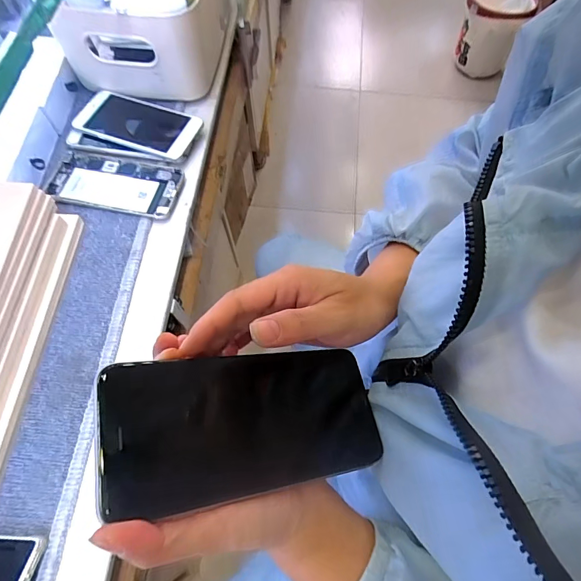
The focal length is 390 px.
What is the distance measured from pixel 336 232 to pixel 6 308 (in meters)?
1.011

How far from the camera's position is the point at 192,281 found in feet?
1.724

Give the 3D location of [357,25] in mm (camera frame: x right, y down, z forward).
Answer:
(347, -1338, 2040)

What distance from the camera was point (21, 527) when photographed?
334mm

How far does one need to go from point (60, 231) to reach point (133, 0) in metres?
0.408

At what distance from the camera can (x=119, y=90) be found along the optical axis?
56.1cm

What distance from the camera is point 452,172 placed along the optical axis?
0.306 m

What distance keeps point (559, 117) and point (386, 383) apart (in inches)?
6.51

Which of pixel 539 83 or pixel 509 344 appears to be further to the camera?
pixel 539 83

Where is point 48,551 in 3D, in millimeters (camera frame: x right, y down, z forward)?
(-203, 221, 325)

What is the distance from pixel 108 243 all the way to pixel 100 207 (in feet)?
0.168

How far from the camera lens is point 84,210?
0.482m

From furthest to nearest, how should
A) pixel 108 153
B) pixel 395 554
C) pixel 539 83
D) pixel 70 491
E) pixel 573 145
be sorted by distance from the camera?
pixel 108 153, pixel 70 491, pixel 539 83, pixel 395 554, pixel 573 145

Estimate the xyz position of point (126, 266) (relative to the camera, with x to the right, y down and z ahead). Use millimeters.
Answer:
(-183, -25, 450)

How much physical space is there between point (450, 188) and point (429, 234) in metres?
0.041

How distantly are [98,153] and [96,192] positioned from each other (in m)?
0.062

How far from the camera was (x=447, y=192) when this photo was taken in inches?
11.42

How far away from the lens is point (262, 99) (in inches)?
55.73

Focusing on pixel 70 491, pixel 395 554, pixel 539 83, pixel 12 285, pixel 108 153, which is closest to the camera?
pixel 395 554

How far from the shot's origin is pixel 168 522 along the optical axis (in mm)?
173

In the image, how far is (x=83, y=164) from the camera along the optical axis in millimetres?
515

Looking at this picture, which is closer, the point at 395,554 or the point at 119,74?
the point at 395,554

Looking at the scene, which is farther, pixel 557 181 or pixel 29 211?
pixel 29 211
